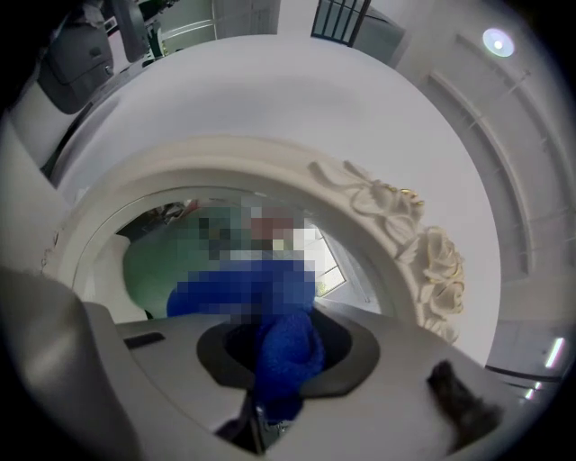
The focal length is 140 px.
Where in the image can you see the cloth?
(286, 356)

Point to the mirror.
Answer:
(396, 216)

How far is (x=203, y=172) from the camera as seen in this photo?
10.4 cm

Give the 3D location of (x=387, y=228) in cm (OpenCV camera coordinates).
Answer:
(7.8, -0.1, 9.6)

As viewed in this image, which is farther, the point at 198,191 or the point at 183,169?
the point at 198,191

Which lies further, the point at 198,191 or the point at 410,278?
the point at 198,191

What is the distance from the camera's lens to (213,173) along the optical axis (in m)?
0.105

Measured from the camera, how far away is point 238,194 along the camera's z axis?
0.133 meters

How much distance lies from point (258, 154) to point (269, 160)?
1.2 cm

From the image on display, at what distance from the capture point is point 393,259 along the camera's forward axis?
3.75 inches

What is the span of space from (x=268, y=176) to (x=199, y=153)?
67 mm

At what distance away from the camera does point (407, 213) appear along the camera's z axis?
0.309 feet

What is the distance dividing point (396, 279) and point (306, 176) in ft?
0.387

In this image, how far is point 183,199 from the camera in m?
0.138

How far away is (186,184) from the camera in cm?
11.7

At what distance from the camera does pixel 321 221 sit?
0.131 meters

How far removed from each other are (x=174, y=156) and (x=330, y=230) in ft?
0.538

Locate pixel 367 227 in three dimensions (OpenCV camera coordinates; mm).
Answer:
(61, -2, 99)
